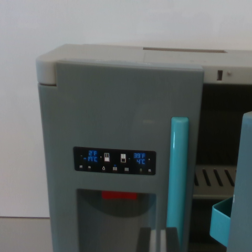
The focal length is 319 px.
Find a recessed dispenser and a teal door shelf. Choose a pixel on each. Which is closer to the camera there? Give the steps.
Recessed dispenser: pixel (116, 215), depth: about 39.6 cm
Teal door shelf: pixel (222, 223), depth: about 32.1 cm
Depths: 32.1 < 39.6
Closer to the camera: teal door shelf
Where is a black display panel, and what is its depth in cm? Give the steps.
Position in the image: (114, 160)
Opposite edges: (74, 158), (155, 163)
Apparent span = sqrt((155 - 74)^2 + (163 - 158)^2) = 81 px
True span: about 8.4 cm
Distance = focal length * true span / apparent span = 319 * 8.4 / 81 = 33.1 cm
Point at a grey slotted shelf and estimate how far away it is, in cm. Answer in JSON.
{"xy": [214, 181], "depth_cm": 45.9}
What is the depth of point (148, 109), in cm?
31.8
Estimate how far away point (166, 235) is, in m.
0.14
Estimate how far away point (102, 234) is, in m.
0.40
